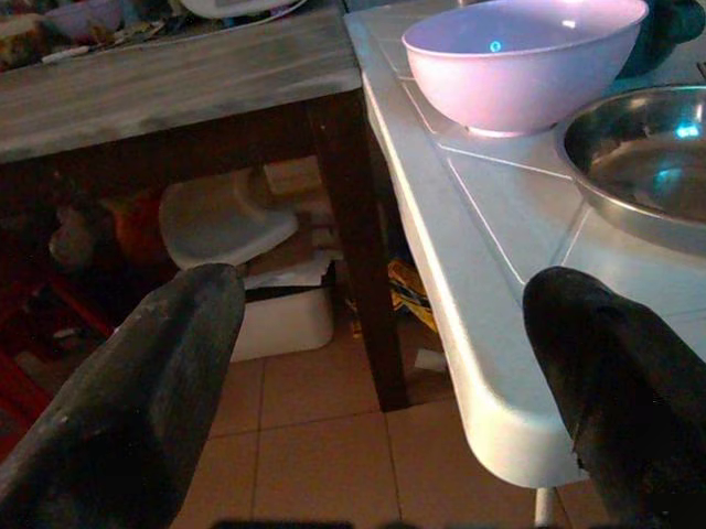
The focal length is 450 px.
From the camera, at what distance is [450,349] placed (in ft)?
0.630

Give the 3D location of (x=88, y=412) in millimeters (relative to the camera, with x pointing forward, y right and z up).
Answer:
(57, -34, -19)

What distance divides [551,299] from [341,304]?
1044 millimetres

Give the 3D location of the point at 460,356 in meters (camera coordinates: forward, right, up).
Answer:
(0.175, 0.041, -0.036)

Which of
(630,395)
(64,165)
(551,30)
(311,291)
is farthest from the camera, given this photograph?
(311,291)

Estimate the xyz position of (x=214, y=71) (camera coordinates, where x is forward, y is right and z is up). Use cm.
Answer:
(54.4, -17.2, 23.7)

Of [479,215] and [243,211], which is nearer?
[479,215]

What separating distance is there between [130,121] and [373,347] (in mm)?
509

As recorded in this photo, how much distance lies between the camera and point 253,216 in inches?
38.39

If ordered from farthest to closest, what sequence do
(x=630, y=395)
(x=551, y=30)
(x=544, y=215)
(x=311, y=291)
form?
(x=311, y=291)
(x=551, y=30)
(x=544, y=215)
(x=630, y=395)

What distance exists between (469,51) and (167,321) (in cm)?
34.0

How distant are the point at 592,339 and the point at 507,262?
0.134m

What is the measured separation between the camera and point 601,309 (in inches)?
2.97

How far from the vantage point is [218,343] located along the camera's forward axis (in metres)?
0.086

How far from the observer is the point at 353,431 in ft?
2.913

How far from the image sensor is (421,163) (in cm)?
28.7

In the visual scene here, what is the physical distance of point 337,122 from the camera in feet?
1.622

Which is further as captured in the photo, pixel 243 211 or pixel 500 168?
pixel 243 211

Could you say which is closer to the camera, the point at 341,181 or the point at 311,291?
the point at 341,181

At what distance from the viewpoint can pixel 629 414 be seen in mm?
65

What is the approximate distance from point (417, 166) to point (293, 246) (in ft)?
2.221

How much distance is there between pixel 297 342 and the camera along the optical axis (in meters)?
1.009

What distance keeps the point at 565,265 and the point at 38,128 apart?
552mm
